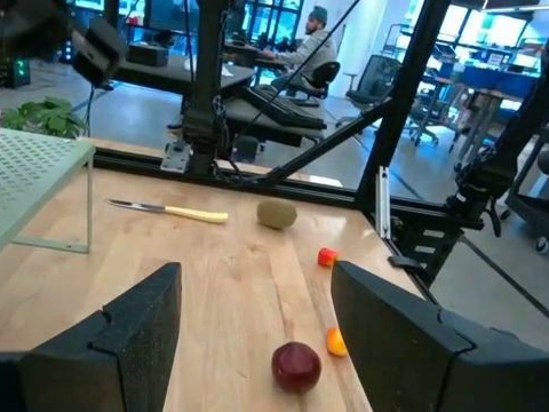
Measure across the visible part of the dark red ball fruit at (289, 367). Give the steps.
Actual size ≈ 4.6 cm
Edges: (272, 367), (320, 367)
Apparent size = 320 − 272 = 48 px
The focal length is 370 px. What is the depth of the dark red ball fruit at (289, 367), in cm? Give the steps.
Distance = focal length × actual size / apparent size = 370 × 4.6 / 48 = 35.5 cm
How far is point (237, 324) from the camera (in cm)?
43.6
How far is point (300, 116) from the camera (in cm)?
116.5
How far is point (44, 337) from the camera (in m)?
0.372
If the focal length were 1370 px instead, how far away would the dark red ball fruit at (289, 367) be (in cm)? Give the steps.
Distance = focal length × actual size / apparent size = 1370 × 4.6 / 48 = 131.3 cm
